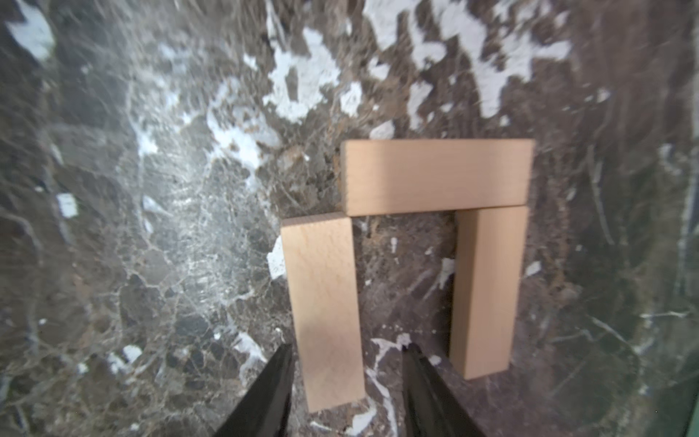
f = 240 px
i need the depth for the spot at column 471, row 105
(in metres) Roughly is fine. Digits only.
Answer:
0.12
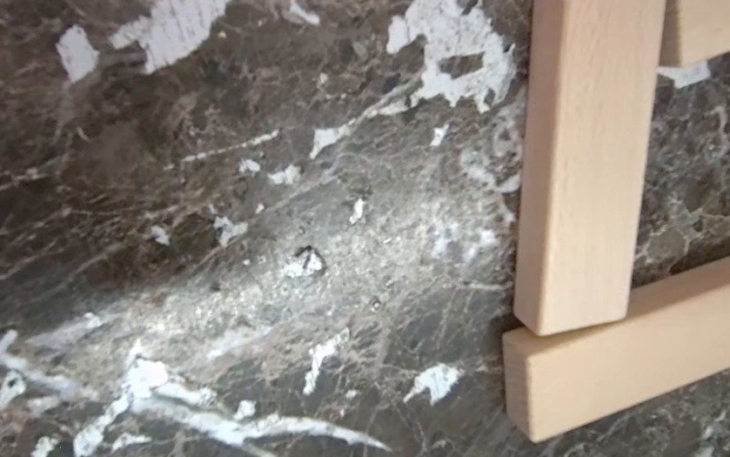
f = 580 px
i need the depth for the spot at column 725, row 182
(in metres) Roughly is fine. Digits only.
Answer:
0.19
